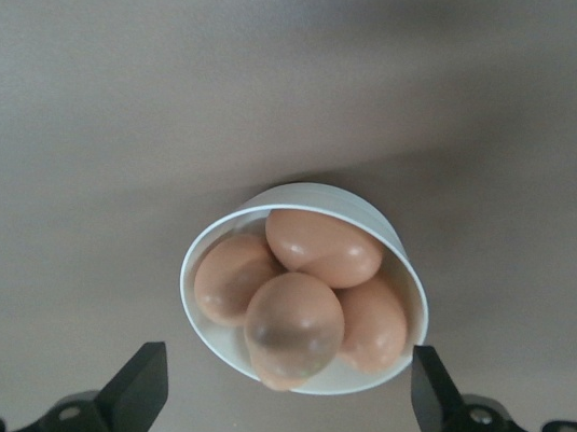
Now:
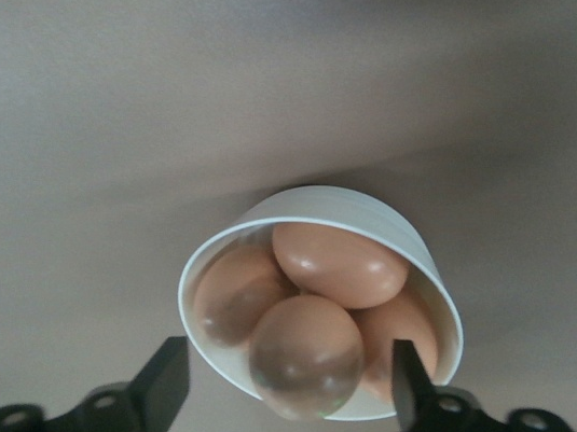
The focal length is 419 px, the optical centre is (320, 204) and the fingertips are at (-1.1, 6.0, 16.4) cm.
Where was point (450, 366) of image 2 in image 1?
[417, 340]
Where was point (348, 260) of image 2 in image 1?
[332, 243]
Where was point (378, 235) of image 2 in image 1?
[358, 221]
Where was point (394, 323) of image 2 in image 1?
[371, 302]
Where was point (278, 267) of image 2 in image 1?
[270, 251]
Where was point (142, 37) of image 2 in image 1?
[158, 48]
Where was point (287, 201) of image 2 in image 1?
[279, 194]
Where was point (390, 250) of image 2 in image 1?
[369, 235]
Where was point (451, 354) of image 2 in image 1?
[418, 330]
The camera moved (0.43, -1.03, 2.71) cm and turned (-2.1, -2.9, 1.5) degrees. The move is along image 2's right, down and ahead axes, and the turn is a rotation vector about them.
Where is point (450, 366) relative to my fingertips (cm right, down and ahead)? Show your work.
Same point in image 1: (417, 340)
Lens distortion: small
Without the rotation = (417, 340) rotated by (2.1, 2.9, -1.5) degrees = (442, 322)
Disparity in y = 322 - 366 = -44 px
Pixels from centre = 322 - 204 = 118 px
Depth = (focal length * move down - pixels from centre * move ahead) / disparity = (419 * (-1.03) - 118 * 2.71) / (-44) = (-431.57 - 319.78) / (-44) = -751.35 / (-44) = 17.1 cm
Right of the camera = (x - centre x) * depth / focal length = (450 - 320) * 17.1 / 419 = 5.3 cm
Down from the camera = (y - centre y) * depth / focal length = (366 - 204) * 17.1 / 419 = 6.6 cm
Offset = (right, down, depth) - fingertips = (5.3, 6.6, 17.1) - (-1.1, 6.0, 16.4) = (6.4, 0.6, 0.7) cm
If I closed now, would that point be between the fingertips? no
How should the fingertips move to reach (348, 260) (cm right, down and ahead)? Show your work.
Same point in image 1: (332, 243)
Lens distortion: small
Without the rotation = (332, 243) rotated by (2.1, 2.9, -1.5) degrees = (354, 227)
Disparity in y = 227 - 260 = -33 px
Pixels from centre = 227 - 204 = 23 px
Depth = (focal length * move down - pixels from centre * move ahead) / disparity = (419 * (-1.03) - 23 * 2.71) / (-33) = (-431.57 - 62.33) / (-33) = -493.9 / (-33) = 15.0 cm
Right of the camera = (x - centre x) * depth / focal length = (348 - 320) * 15.0 / 419 = 1.0 cm
Down from the camera = (y - centre y) * depth / focal length = (260 - 204) * 15.0 / 419 = 2.0 cm
Offset = (right, down, depth) - fingertips = (1.0, 2.0, 15.0) - (-1.1, 6.0, 16.4) = (2.1, -4.0, -1.4) cm
If I closed now, would that point be between the fingertips? no
